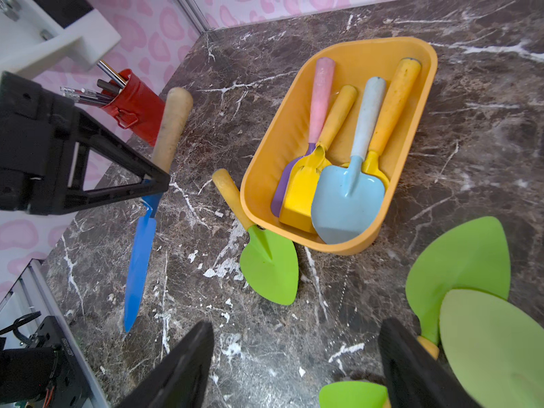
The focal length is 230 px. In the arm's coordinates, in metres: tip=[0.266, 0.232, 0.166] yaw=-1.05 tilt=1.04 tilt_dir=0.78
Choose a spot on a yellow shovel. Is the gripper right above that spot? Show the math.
Yellow shovel: at (306, 170)
Spot straight below the gripper: (356, 341)
Error right in the picture ≈ -0.033 m
Error up in the picture ≈ 0.170 m
Picture right, in the arm's axes = (cos(yaw), sin(yaw)) = (cos(-1.05), sin(-1.05)) = (0.498, -0.867)
Picture up, in the arm's axes = (-sin(yaw), cos(yaw)) = (0.867, 0.498)
Move = error right × picture right + error up × picture up = -0.033 × (0.498, -0.867) + 0.170 × (0.867, 0.498) = (0.131, 0.113) m
Target = tip + move = (0.266, 0.232) + (0.131, 0.113) = (0.397, 0.345) m
Length of the move = √(0.131² + 0.113²) = 0.173 m
Lined up (within 0.02 m)? 0.173 ≥ 0.02, so no
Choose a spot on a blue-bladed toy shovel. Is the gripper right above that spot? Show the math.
Blue-bladed toy shovel: at (180, 99)
Spot straight below the gripper: (356, 341)
Error right in the picture ≈ -0.102 m
Error up in the picture ≈ 0.168 m
Picture right, in the arm's axes = (cos(yaw), sin(yaw)) = (cos(-1.05), sin(-1.05)) = (0.498, -0.867)
Picture up, in the arm's axes = (-sin(yaw), cos(yaw)) = (0.867, 0.498)
Move = error right × picture right + error up × picture up = -0.102 × (0.498, -0.867) + 0.168 × (0.867, 0.498) = (0.095, 0.172) m
Target = tip + move = (0.266, 0.232) + (0.095, 0.172) = (0.361, 0.404) m
Length of the move = √(0.095² + 0.172²) = 0.196 m
Lined up (within 0.02 m)? 0.196 ≥ 0.02, so no
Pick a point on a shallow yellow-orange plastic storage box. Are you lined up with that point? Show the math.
Shallow yellow-orange plastic storage box: at (366, 58)
Spot straight below the gripper: (356, 341)
Error right in the picture ≈ 0.059 m
Error up in the picture ≈ 0.295 m
Picture right, in the arm's axes = (cos(yaw), sin(yaw)) = (cos(-1.05), sin(-1.05)) = (0.498, -0.867)
Picture up, in the arm's axes = (-sin(yaw), cos(yaw)) = (0.867, 0.498)
Move = error right × picture right + error up × picture up = 0.059 × (0.498, -0.867) + 0.295 × (0.867, 0.498) = (0.285, 0.096) m
Target = tip + move = (0.266, 0.232) + (0.285, 0.096) = (0.551, 0.328) m
Length of the move = √(0.285² + 0.096²) = 0.301 m
Lined up (within 0.02 m)? 0.301 ≥ 0.02, so no
